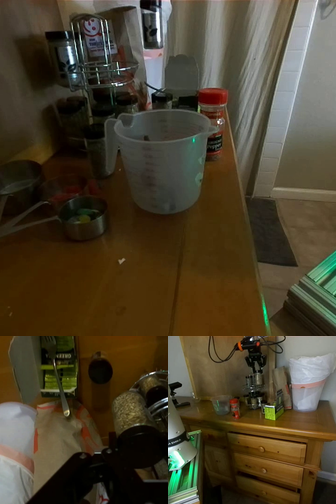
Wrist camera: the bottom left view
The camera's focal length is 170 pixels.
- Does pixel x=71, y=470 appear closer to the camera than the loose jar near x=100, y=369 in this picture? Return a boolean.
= true
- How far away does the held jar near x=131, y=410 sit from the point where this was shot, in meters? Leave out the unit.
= 0.178
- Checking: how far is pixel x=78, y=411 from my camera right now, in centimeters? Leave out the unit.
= 40.5
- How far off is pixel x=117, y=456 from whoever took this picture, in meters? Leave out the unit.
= 0.115
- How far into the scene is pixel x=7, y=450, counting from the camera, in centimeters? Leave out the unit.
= 32.2
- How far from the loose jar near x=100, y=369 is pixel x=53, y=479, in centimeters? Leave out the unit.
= 24.0
